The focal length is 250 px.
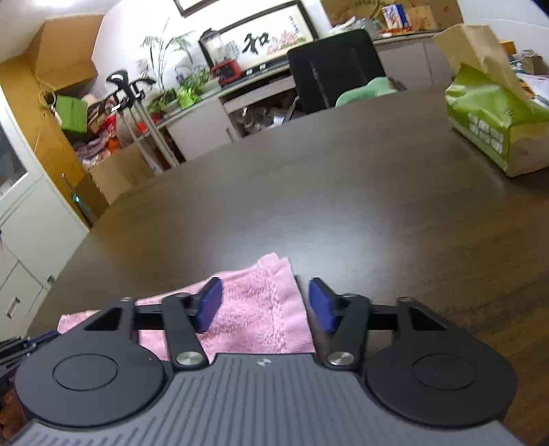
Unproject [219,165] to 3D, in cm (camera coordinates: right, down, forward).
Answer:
(-8.8, -10.9, 45.5)

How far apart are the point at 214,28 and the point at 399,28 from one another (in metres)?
1.325

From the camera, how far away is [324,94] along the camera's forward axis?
3.578ft

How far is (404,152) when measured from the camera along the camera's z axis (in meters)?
0.249

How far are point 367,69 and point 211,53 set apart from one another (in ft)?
4.146

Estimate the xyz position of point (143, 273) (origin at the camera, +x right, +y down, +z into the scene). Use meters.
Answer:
(-0.149, 0.059, 0.280)

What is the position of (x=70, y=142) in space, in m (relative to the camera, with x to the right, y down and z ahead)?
(-1.656, -0.696, 1.599)

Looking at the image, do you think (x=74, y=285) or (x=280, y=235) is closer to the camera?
(x=280, y=235)

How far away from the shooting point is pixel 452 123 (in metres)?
0.237

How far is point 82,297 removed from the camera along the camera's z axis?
0.305 meters

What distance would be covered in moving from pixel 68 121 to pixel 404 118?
2184 millimetres

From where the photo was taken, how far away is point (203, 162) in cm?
51.1

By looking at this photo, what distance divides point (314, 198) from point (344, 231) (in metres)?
0.065

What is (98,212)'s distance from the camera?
55.56 inches

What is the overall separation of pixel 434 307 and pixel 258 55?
196.7cm

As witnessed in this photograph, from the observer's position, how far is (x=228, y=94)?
139.1cm

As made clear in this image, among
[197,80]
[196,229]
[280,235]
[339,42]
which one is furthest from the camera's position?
[197,80]

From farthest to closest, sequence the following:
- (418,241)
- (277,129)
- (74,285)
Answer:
(277,129) > (74,285) > (418,241)

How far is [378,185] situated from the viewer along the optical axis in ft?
0.745

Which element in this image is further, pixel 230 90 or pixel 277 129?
pixel 230 90

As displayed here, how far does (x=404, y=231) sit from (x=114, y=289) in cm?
33.1

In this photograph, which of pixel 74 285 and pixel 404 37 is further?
pixel 404 37

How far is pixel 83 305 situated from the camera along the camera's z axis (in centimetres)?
28.8
